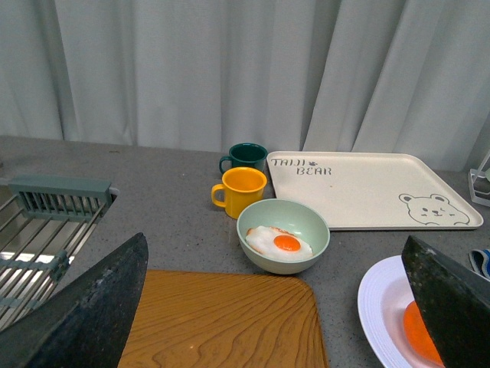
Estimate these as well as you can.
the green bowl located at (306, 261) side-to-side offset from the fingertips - Right 7 centimetres
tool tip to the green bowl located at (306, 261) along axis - 22 centimetres
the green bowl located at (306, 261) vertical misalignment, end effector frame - Down 22 centimetres
